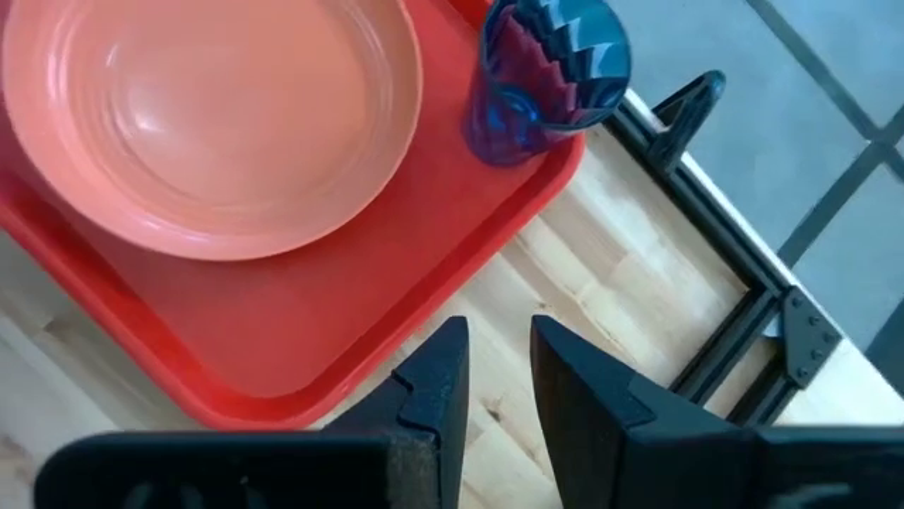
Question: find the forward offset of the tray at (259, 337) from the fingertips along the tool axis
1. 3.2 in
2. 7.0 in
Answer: 2

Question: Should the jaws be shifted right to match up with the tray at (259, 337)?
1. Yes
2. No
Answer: 2

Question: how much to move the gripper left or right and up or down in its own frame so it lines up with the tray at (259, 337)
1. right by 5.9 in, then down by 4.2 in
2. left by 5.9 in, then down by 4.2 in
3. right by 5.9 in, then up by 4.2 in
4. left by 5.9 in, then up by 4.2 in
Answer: 2

